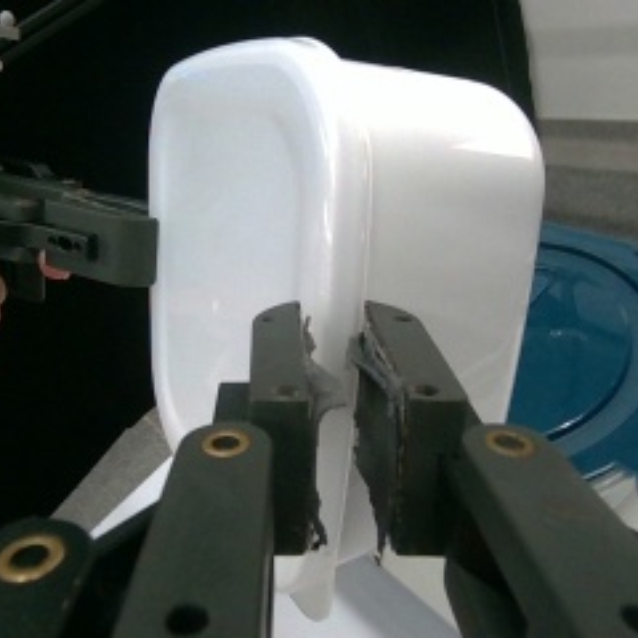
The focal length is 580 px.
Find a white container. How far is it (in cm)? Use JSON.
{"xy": [344, 187], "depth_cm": 12.1}
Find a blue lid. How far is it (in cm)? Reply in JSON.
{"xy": [615, 392], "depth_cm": 21.2}
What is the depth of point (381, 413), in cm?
9.0
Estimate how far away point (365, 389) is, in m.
0.11
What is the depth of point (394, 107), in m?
0.14
